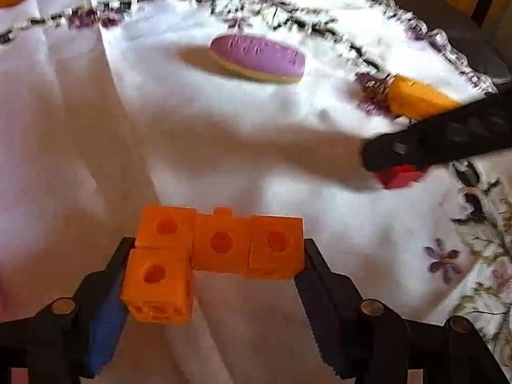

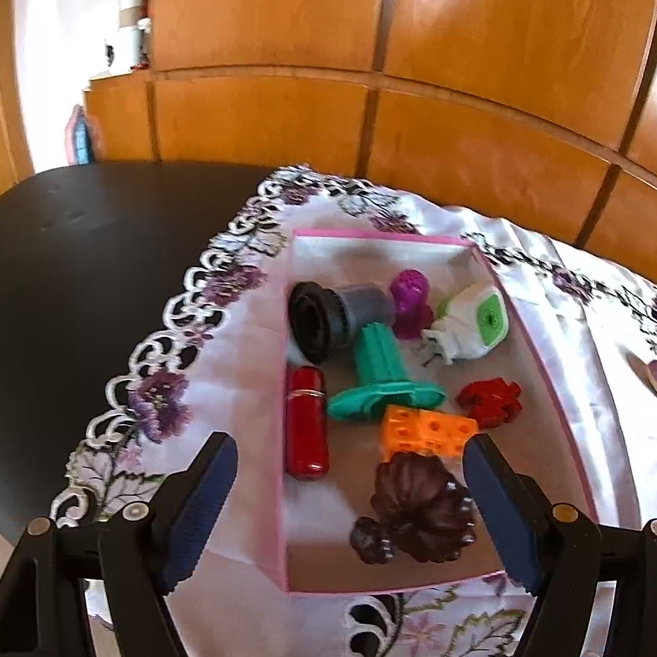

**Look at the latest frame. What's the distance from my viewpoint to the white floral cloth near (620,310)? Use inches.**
~15.2 inches

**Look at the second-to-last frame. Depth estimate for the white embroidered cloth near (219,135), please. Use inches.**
~7.7 inches

